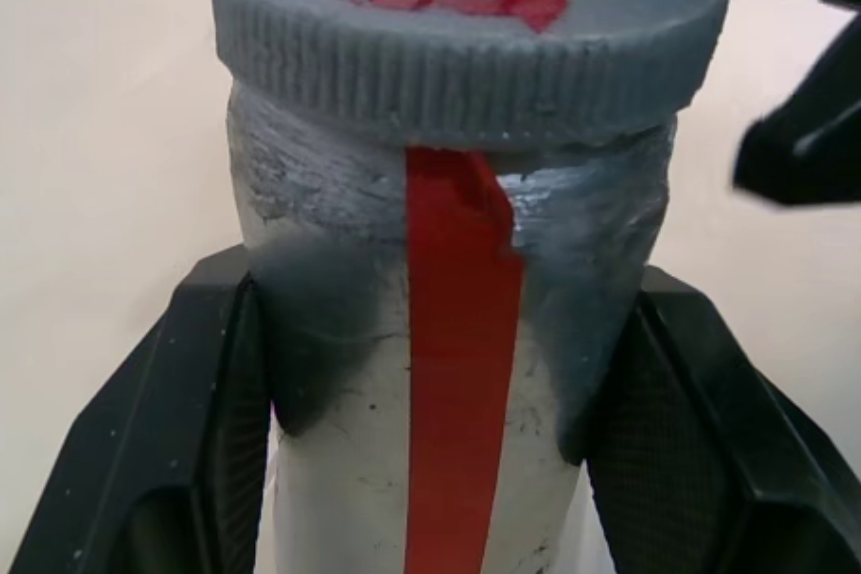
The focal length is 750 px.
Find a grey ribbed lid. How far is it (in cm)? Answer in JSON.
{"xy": [434, 78], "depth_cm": 5.5}
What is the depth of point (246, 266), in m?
0.08
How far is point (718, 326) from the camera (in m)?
0.07
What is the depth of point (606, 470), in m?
0.08
